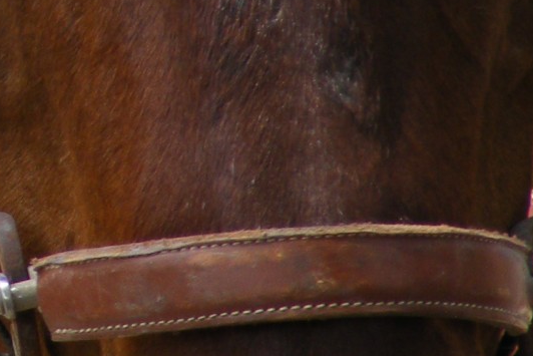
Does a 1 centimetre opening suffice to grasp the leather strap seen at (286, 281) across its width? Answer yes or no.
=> No.
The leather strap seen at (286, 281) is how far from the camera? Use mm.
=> 855 millimetres.
